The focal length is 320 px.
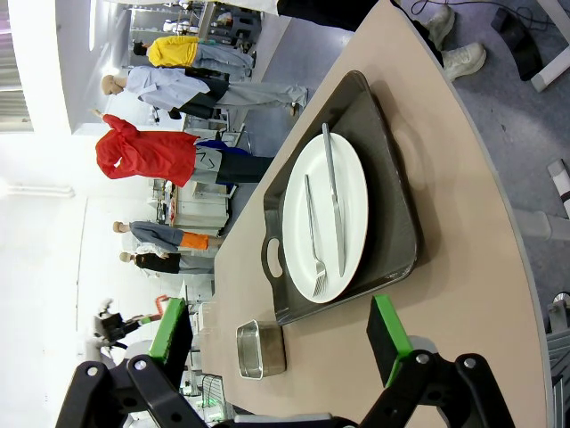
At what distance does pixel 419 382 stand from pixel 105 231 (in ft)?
19.754

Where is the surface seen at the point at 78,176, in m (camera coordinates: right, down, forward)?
(-3.563, -0.743, 4.741)

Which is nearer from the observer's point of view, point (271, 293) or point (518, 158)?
point (271, 293)

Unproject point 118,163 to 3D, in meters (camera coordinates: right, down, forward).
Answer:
(-1.470, -0.498, 2.560)

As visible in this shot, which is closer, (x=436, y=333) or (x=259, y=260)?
(x=436, y=333)

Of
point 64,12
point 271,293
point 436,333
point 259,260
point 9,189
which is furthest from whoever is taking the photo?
point 9,189

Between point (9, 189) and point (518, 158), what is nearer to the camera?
point (518, 158)

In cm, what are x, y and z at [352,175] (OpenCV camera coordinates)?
(8.9, -6.0, 42.4)

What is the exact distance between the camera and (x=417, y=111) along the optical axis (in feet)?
1.119

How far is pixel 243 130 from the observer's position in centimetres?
425.7

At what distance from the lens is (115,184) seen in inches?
204.35

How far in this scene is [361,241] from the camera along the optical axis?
1.270ft

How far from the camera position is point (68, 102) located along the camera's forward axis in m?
3.328

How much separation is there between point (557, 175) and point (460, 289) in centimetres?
86.7

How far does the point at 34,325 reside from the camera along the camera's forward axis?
386.6cm

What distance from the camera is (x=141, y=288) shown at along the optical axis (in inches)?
201.96

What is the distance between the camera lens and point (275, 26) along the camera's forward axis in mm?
3448

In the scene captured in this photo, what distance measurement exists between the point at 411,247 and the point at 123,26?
6.255 metres

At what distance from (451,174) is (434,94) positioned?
0.096 meters

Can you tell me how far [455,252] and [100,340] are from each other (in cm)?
106.2

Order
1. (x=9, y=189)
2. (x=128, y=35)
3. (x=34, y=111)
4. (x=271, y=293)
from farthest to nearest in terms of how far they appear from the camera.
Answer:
(x=128, y=35), (x=9, y=189), (x=34, y=111), (x=271, y=293)

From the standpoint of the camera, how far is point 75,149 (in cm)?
410.6

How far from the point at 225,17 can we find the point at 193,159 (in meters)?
2.792
